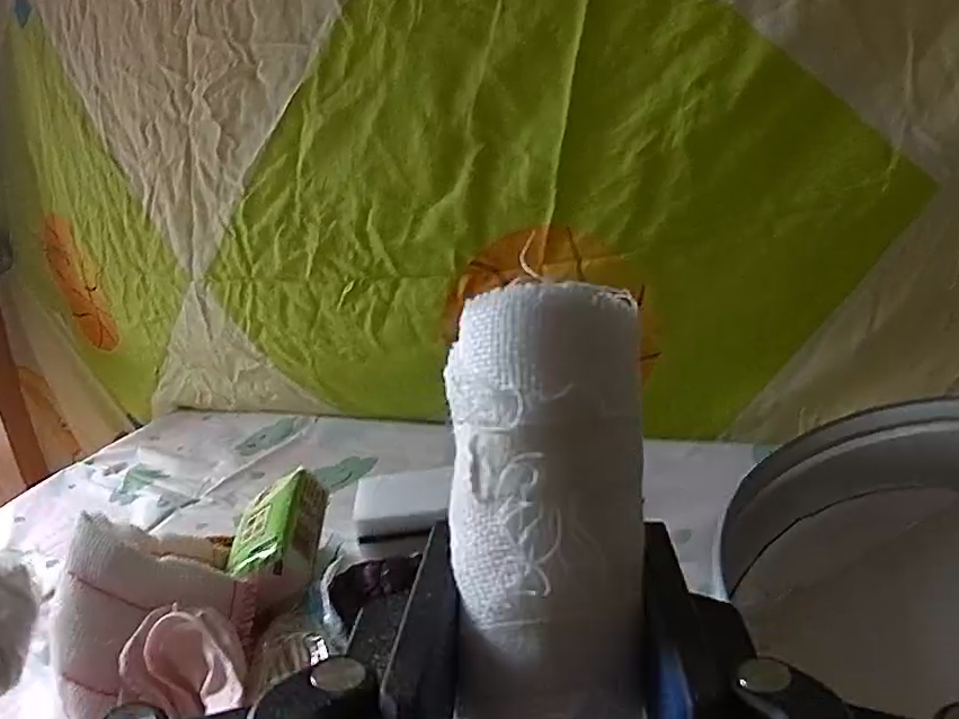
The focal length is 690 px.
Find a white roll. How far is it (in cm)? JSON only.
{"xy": [544, 364], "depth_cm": 9.8}
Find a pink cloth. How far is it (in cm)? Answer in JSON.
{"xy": [181, 664], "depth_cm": 23.5}
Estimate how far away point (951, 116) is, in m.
0.309
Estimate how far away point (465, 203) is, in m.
0.425
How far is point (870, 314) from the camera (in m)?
0.387
